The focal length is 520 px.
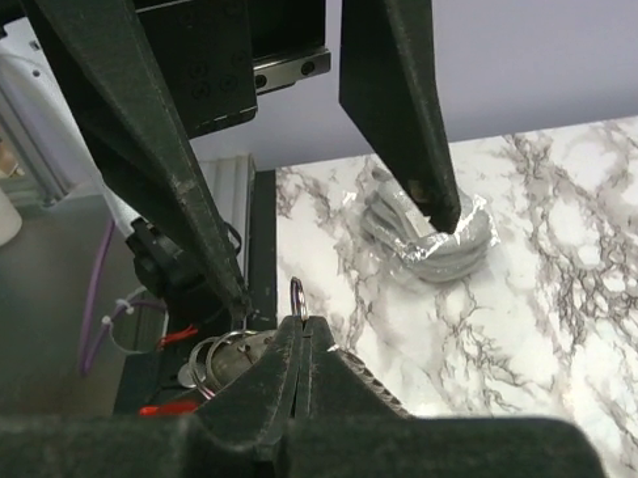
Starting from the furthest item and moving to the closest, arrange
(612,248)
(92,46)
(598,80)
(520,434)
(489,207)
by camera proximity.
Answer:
(598,80)
(489,207)
(612,248)
(92,46)
(520,434)

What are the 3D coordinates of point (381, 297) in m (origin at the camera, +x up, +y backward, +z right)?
(-0.065, -0.560, 0.069)

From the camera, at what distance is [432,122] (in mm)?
151

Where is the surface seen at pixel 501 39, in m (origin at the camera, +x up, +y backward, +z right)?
(0.266, -0.691, 0.243)

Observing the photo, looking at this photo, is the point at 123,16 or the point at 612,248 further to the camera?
the point at 612,248

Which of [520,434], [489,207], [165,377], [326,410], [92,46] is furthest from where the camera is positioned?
[489,207]

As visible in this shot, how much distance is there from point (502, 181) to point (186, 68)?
57.8 cm

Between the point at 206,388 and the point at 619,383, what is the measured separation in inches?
15.17

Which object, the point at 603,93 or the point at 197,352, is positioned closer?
the point at 197,352

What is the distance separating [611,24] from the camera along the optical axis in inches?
27.01

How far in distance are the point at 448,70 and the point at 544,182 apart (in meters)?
0.20

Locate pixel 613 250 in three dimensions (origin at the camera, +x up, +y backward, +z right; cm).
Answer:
(-1.3, -56.3, 32.8)

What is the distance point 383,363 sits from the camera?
1.643ft

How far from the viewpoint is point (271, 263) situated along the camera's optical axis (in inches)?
24.49

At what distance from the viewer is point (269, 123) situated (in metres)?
0.75

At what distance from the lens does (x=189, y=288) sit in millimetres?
509

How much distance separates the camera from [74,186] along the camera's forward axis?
2.580ft

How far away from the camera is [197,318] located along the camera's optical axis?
0.55 meters

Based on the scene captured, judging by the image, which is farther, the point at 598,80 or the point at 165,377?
the point at 598,80

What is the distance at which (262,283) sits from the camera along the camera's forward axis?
1.975 ft

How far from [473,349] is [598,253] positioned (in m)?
0.19

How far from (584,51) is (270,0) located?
0.68 metres

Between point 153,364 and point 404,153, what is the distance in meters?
0.45
